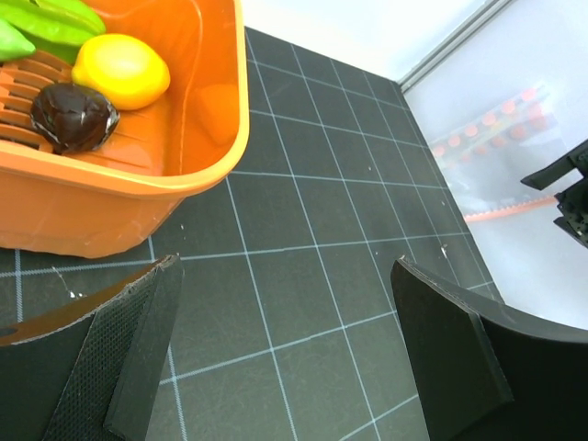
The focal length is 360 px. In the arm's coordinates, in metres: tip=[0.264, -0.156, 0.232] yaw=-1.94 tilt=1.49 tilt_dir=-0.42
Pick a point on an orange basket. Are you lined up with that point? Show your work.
Orange basket: pixel (93, 204)
Spot straight below the gripper: (141, 367)
Offset right in the image: about -0.075 m
Offset up in the image: about 0.056 m
Image right, in the arm's axes = (cos(yaw), sin(yaw)) = (cos(-1.94), sin(-1.94)) = (-0.361, -0.933)
Image up, in the arm's axes = (-sin(yaw), cos(yaw)) = (0.933, -0.361)
Move = offset right * image right + offset up * image up = -0.075 * (-0.361, -0.933) + 0.056 * (0.933, -0.361) = (0.079, 0.050) m
Goal = tip + move = (0.264, -0.156) + (0.079, 0.050) = (0.343, -0.106) m
Length of the move = sqrt(0.079^2 + 0.050^2) = 0.093 m
Lined up (within 0.02 m)? 0.093 >= 0.02, so no
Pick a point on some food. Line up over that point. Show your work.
Food: pixel (76, 118)
Spot straight below the gripper: (141, 367)
Offset right in the image: about -0.108 m
Offset up in the image: about 0.160 m
Image right, in the arm's axes = (cos(yaw), sin(yaw)) = (cos(-1.94), sin(-1.94)) = (-0.361, -0.933)
Image up, in the arm's axes = (-sin(yaw), cos(yaw)) = (0.933, -0.361)
Move = offset right * image right + offset up * image up = -0.108 * (-0.361, -0.933) + 0.160 * (0.933, -0.361) = (0.188, 0.043) m
Goal = tip + move = (0.264, -0.156) + (0.188, 0.043) = (0.452, -0.113) m
Length of the move = sqrt(0.188^2 + 0.043^2) = 0.193 m
Lined up before the move (within 0.02 m)? 0.193 >= 0.02, so no
